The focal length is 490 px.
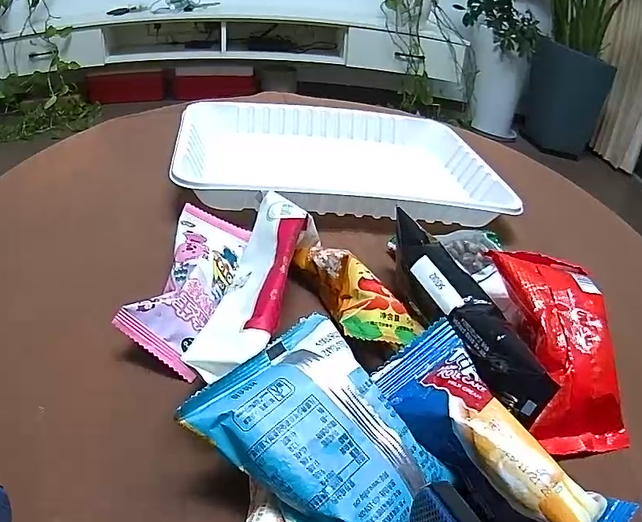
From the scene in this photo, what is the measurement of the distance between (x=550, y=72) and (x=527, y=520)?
244.0cm

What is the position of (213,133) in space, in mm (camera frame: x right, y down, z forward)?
(-115, -147, 534)

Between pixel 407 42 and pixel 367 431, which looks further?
pixel 407 42

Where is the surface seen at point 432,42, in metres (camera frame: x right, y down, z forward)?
(0.545, -0.997, 2.044)

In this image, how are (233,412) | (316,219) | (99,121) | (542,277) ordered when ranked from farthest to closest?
(99,121) > (316,219) > (542,277) > (233,412)

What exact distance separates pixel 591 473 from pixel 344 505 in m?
0.17

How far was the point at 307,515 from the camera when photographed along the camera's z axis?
17.0 cm

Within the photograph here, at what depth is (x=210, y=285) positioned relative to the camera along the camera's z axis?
0.930 ft

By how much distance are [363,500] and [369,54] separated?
2.16 meters

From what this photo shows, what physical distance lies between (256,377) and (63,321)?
15.8cm

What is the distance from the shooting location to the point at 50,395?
22.7 cm

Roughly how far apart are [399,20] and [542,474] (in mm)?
2154

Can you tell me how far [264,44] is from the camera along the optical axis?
2139mm

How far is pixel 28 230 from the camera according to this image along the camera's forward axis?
35.6 cm

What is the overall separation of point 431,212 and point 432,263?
0.412 ft

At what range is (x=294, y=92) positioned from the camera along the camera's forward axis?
2.27 m

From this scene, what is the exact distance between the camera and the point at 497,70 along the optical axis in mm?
2133

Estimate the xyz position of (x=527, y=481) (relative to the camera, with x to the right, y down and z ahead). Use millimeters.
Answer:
(95, 88, 185)

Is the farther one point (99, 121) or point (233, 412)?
point (99, 121)

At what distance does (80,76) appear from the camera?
6.535 ft

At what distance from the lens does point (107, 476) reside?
7.67 inches

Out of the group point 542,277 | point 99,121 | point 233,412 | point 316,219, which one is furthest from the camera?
point 99,121
